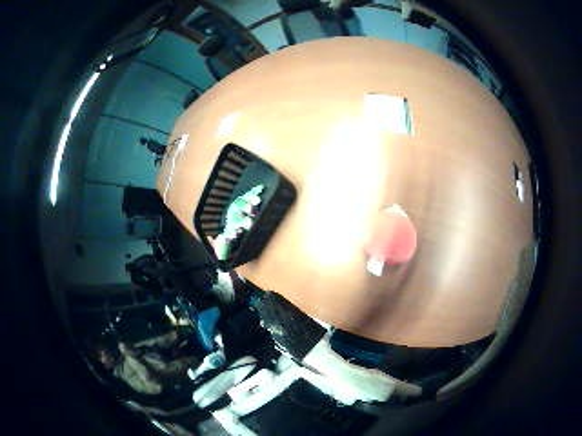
Which is the far one, the spot at [324, 135] or the spot at [191, 255]? Farther: the spot at [191, 255]
Give the depth of the spot at [306, 287] relative to the camera. A rough figure will do. Approximately 39 cm.
Depth check: which is nearer the camera, the spot at [199, 257] or the spot at [255, 246]? Going with the spot at [255, 246].
how far away is the spot at [219, 157] from the camera in this shot
A rough figure will do. It's roughly 43 cm from the lens.
What's the depth of the spot at [333, 149] in this frame? A rough figure will do. It's roughly 38 cm from the lens.
